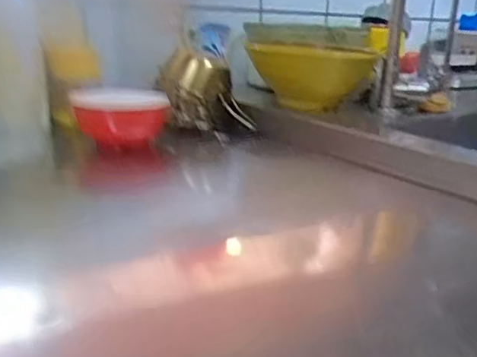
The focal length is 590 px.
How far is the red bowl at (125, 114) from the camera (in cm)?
69.3
